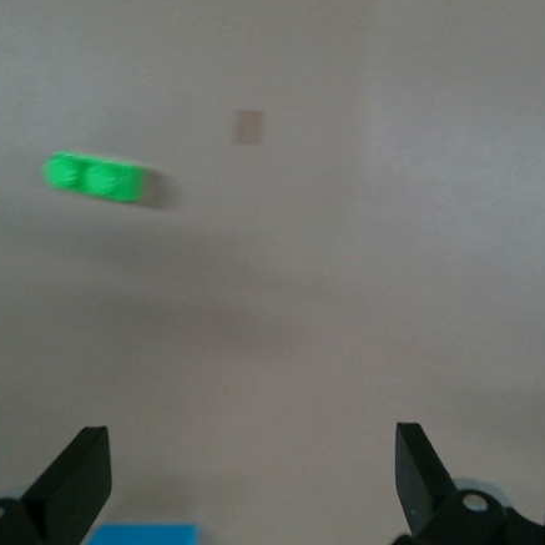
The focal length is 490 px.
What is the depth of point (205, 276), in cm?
43.6
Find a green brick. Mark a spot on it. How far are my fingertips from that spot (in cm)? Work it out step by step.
Where the fingertips would meet: pixel (255, 433), depth: about 16.4 cm
Green brick: pixel (97, 177), depth: about 37.9 cm
Ahead = object depth - fingertip depth = 37.9 - 16.4 = 21.5 cm
Right of the fingertips: about -13.7 cm
Down from the fingertips: about -12.0 cm
Distance = sqrt(ahead^2 + right^2 + down^2) = sqrt(21.5^2 + (-13.7)^2 + (-12.0)^2) = 28.2 cm
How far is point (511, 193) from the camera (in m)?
0.418
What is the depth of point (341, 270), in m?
0.430
